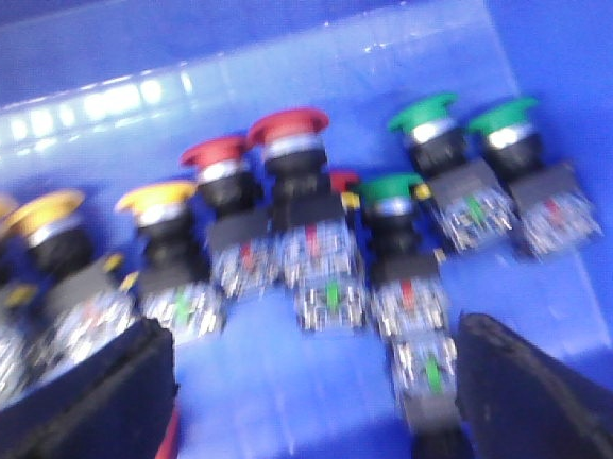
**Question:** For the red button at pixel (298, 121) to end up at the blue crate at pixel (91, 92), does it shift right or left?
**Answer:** left

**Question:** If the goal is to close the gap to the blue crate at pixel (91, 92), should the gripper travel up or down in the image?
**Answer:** up

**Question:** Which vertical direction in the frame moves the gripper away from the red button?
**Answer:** down

